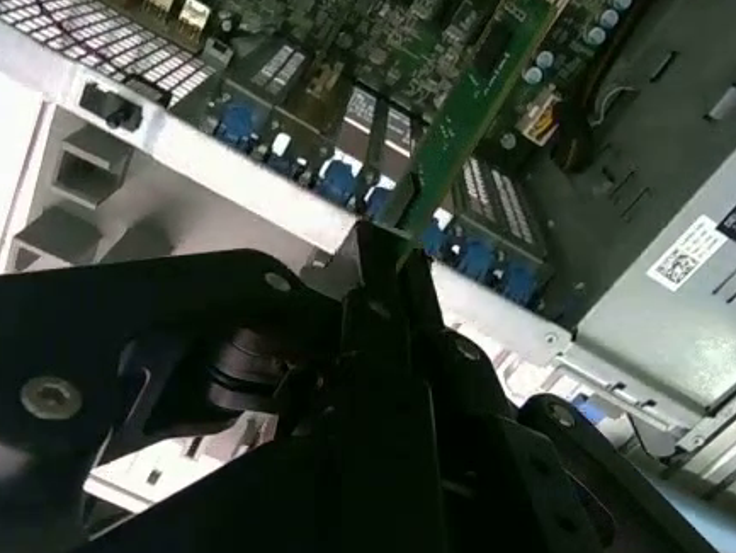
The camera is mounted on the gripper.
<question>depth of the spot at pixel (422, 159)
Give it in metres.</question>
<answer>0.170 m</answer>
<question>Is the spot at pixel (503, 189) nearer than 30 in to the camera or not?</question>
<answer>Yes</answer>
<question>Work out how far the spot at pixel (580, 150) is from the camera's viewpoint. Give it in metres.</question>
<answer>0.300 m</answer>
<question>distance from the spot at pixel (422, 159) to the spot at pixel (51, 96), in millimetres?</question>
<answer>122 mm</answer>
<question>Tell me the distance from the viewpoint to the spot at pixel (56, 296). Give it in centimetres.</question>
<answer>8.4 cm</answer>
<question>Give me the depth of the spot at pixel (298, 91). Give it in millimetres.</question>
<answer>280 mm</answer>
